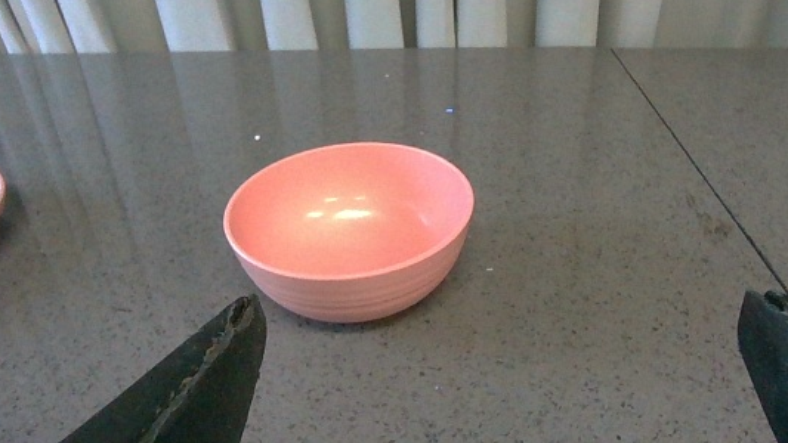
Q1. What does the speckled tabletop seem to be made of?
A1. Polished stone, possibly granite

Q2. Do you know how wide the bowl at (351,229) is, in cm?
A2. Approx. 12.4 cm

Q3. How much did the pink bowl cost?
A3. Can't tell from the photo

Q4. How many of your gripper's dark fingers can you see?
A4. I can see two dark gripper fingers.

